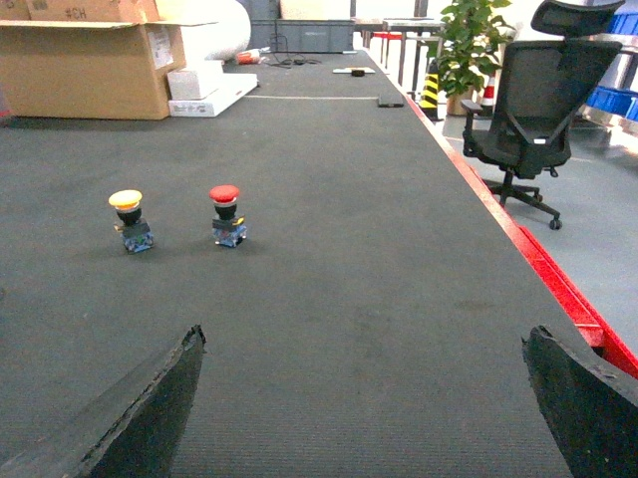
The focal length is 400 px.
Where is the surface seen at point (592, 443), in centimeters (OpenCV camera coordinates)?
(5.3, 3.9, 7.9)

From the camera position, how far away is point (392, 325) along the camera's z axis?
0.42 metres

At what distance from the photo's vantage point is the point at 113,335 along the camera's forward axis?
40.6 cm

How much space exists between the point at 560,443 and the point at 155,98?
49.29 inches

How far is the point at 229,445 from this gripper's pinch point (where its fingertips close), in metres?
0.26

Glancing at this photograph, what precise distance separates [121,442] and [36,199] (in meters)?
0.79

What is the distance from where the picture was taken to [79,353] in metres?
0.39

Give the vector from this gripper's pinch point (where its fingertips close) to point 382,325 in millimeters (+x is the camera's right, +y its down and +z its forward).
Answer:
(51, 59, 319)

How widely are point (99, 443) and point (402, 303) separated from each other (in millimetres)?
410

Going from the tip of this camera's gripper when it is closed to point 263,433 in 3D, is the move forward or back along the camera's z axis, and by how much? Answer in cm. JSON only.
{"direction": "forward", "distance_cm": 21.8}

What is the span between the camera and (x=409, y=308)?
17.55 inches

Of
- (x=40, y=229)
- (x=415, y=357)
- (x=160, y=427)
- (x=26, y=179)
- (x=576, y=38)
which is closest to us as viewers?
(x=160, y=427)

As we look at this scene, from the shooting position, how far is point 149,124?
3.663 feet

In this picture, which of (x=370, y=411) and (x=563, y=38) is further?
(x=563, y=38)

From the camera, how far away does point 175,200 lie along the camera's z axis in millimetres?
687

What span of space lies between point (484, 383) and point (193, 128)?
983 mm

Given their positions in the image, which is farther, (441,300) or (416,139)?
(416,139)

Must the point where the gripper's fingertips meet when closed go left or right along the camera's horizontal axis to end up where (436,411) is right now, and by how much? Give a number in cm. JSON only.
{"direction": "right", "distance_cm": 8.5}

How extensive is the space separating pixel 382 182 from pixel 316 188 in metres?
0.13

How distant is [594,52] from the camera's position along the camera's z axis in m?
1.77

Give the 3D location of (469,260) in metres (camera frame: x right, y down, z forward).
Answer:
(0.193, 0.017, 0.536)

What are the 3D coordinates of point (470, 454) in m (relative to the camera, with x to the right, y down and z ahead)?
(0.112, 0.160, 0.306)

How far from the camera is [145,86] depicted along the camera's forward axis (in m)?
1.10

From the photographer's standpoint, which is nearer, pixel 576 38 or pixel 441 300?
pixel 441 300

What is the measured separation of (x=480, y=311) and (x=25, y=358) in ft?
1.52

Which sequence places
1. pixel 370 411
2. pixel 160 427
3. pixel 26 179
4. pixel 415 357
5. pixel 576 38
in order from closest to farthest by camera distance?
pixel 160 427, pixel 370 411, pixel 415 357, pixel 26 179, pixel 576 38

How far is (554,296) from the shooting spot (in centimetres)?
47.2
